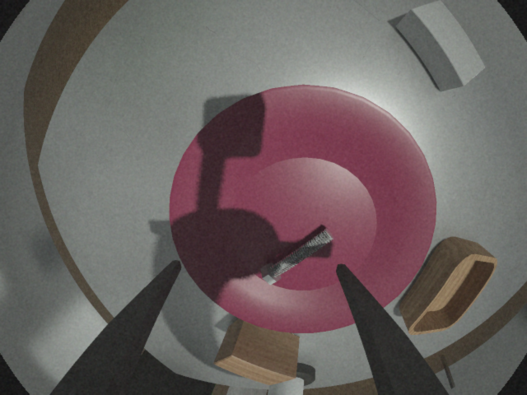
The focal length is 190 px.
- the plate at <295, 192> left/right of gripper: right
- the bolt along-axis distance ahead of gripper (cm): 2.7
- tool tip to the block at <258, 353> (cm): 11.8
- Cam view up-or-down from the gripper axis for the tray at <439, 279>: down
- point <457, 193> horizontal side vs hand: right
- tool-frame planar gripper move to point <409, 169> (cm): right 9.6, up 5.8
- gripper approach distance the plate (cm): 4.1
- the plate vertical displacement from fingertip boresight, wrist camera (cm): up 3.2
